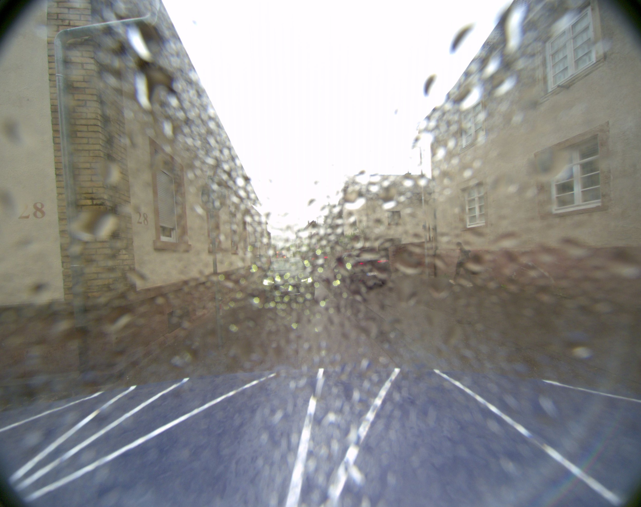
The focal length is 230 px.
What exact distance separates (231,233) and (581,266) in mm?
11485

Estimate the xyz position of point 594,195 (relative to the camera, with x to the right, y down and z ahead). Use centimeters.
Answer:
(627, -138, 518)

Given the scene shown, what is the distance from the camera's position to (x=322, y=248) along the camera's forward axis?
153 ft

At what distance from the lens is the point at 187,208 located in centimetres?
569

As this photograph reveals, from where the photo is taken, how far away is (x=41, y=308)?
2.81 m

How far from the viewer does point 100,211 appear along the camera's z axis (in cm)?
295

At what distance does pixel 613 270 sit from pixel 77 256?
8994 millimetres

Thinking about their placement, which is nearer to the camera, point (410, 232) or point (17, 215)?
point (17, 215)

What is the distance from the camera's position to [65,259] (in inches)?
107

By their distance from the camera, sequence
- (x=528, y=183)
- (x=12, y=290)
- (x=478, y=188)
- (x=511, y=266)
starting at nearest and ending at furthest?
(x=12, y=290) < (x=528, y=183) < (x=511, y=266) < (x=478, y=188)

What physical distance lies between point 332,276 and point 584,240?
11621 mm

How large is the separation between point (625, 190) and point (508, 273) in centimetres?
304

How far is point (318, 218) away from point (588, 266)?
69103mm

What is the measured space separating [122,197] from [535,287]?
923cm

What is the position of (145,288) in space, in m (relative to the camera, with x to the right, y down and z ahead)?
(-2.99, 0.55, 3.83)

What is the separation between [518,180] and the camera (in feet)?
20.6

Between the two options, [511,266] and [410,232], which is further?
[410,232]

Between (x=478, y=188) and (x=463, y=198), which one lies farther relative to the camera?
(x=463, y=198)

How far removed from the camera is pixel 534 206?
594cm

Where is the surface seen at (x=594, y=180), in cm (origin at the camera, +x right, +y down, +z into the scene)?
(589, -162, 486)

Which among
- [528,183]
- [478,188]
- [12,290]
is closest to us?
[12,290]

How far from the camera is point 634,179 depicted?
4146mm

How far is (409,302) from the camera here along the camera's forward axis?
6.85 meters
